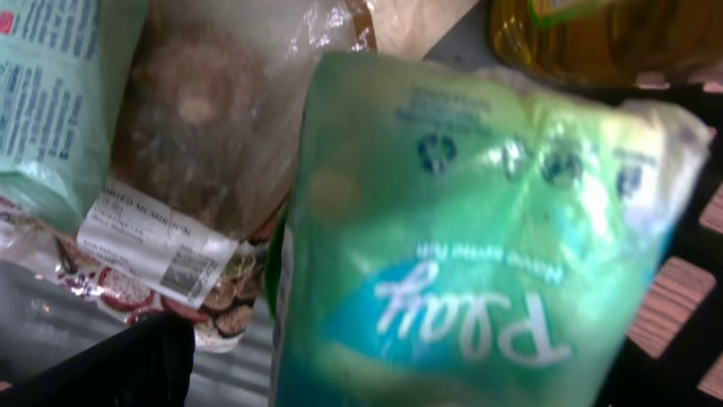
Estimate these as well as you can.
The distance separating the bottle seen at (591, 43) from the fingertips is 9.9 cm.
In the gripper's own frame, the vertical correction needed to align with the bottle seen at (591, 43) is 6.8 cm up.
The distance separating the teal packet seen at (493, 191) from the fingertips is 6.3 cm.
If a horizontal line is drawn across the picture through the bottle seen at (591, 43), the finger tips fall below it.
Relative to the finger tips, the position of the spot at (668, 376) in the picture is lower.
